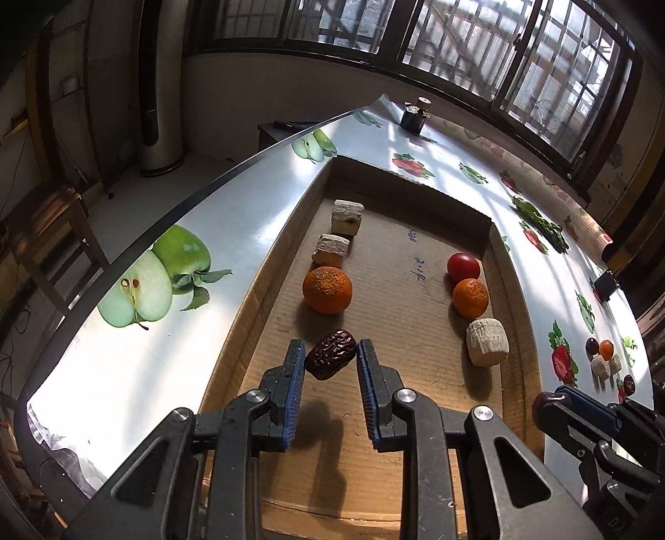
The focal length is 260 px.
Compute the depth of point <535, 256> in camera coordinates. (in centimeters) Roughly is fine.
About 31 cm.

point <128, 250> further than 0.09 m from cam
Yes.

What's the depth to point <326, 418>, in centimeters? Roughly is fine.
About 13 cm.

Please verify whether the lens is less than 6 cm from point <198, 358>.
No.

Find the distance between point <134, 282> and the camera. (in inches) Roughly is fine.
About 5 in.

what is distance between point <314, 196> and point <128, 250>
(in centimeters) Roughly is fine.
About 17 cm.

